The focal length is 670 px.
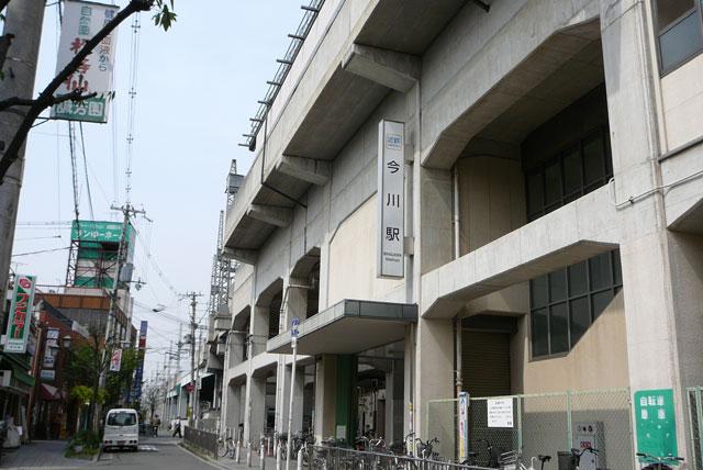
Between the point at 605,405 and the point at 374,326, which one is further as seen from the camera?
the point at 374,326

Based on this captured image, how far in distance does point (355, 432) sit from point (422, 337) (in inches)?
432

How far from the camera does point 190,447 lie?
36562mm

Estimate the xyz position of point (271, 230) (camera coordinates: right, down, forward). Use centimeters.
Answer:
(-429, -27, 3631)

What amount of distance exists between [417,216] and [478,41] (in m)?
4.73

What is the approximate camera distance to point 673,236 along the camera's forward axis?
387 inches

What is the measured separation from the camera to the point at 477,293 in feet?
52.9

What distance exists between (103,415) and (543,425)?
1823 inches

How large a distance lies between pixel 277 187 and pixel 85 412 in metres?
36.5

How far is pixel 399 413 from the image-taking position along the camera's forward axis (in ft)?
108

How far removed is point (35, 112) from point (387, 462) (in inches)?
455

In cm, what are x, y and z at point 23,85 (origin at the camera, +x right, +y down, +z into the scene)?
(-202, -92, 415)

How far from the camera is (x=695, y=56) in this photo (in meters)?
9.91

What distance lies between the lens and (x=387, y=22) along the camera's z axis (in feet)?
58.7

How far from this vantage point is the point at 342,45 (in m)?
20.1

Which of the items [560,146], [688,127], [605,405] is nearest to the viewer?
[688,127]

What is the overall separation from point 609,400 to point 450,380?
12.7 feet

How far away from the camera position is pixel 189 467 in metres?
24.1

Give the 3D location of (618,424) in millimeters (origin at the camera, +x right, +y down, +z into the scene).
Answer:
(5770, 4088, 14531)

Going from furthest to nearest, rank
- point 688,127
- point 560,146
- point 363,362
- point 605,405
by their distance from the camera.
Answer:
point 363,362 > point 560,146 > point 605,405 > point 688,127

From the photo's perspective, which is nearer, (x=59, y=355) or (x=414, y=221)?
(x=414, y=221)

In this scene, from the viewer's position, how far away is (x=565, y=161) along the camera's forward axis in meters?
18.2

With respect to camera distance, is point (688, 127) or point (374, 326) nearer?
point (688, 127)
